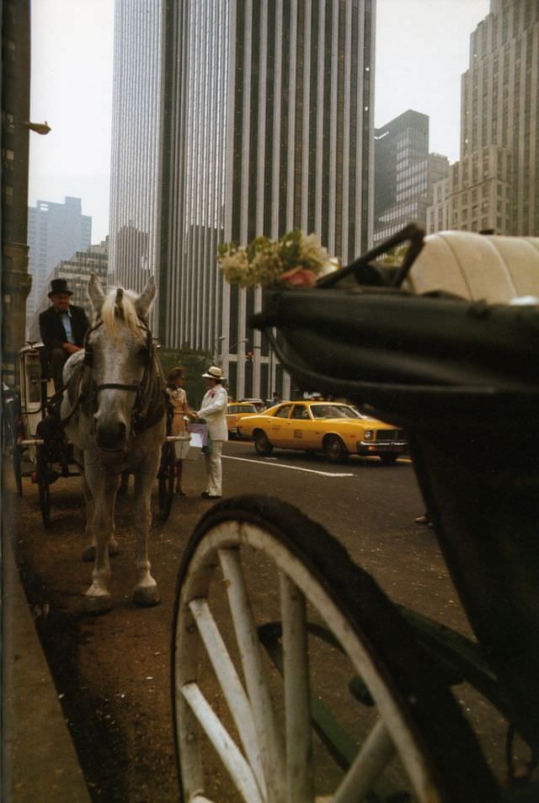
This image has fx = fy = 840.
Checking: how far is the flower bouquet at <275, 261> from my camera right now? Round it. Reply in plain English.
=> Maybe 9 feet.
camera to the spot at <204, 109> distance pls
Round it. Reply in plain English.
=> Looks like 13 feet.
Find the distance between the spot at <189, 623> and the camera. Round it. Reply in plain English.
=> Roughly 10 feet from the viewpoint.
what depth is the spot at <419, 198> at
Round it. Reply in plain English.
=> 10 feet.
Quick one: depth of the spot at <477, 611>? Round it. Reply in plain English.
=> It's 8 feet away.
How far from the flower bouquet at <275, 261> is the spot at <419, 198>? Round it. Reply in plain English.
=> Close to 2 feet.
